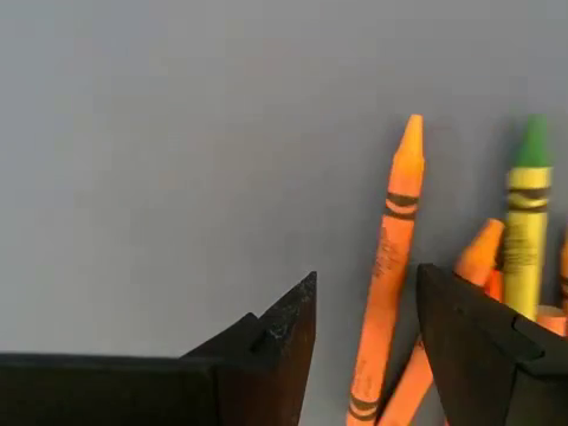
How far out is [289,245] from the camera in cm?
11.5

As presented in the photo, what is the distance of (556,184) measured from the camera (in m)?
0.098

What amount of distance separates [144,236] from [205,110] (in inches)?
1.69

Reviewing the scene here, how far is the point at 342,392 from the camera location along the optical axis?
4.73 inches

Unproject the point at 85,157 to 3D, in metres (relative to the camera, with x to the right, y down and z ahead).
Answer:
(-0.060, -0.017, 0.122)

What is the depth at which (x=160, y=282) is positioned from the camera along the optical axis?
125 mm

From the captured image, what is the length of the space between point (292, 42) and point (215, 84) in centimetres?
2.5

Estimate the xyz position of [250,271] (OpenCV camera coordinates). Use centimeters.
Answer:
(-1.0, 1.8, 11.9)

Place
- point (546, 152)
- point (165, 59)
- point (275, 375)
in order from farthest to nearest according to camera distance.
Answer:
point (165, 59) → point (546, 152) → point (275, 375)

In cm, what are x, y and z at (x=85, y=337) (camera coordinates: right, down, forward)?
(-6.5, 4.2, 13.3)

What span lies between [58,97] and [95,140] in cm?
1.6

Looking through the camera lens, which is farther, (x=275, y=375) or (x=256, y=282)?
(x=256, y=282)

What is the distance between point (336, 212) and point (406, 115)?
0.033 m

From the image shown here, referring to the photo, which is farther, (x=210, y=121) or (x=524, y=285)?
(x=210, y=121)

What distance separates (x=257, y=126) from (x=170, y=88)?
27mm

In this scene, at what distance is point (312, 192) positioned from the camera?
111 millimetres

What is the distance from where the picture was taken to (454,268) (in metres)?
0.103

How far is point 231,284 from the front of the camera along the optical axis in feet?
0.395

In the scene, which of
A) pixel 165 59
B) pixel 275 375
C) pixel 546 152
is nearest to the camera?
pixel 275 375

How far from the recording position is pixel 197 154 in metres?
0.116

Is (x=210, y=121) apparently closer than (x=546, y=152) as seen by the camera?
No

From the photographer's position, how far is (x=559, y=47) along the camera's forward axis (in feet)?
0.305

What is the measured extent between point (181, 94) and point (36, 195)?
5.8cm
